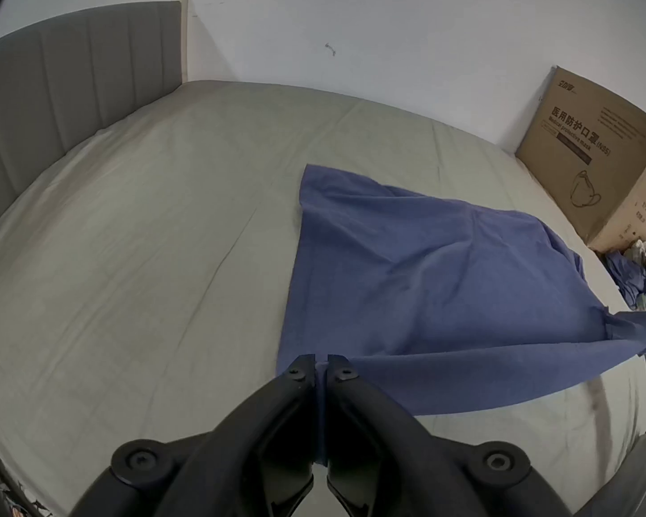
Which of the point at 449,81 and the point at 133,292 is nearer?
the point at 133,292

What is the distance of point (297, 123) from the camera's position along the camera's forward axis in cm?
62.0

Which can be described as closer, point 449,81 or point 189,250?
point 189,250

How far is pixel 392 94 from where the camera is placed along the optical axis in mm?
814

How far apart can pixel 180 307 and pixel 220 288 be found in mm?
49

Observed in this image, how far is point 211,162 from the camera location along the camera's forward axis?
17.71 inches

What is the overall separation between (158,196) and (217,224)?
14.3cm

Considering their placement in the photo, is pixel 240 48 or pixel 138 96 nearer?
pixel 138 96

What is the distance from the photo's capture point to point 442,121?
0.865m

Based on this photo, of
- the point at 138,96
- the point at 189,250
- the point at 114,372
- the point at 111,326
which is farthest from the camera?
the point at 138,96

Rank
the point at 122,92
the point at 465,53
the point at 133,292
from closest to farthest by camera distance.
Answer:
the point at 133,292 < the point at 122,92 < the point at 465,53

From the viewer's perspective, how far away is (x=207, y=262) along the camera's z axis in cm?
28.9

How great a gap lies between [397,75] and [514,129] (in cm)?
58.9

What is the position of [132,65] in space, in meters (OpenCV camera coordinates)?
(-0.571, -0.570, 0.459)

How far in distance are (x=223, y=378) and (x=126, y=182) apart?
0.417 metres

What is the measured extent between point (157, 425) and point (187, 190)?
35.7 centimetres

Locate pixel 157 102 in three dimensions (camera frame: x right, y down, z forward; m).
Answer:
(-0.574, -0.532, 0.637)

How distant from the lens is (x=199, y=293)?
0.256 metres

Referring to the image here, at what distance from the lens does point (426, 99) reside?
81.1 centimetres

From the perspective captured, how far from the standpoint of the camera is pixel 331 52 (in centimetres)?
72.0

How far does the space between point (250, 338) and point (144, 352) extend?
0.358 feet

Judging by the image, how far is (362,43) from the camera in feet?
2.247

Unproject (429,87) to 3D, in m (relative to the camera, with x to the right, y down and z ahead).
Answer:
(0.414, -0.654, 0.775)
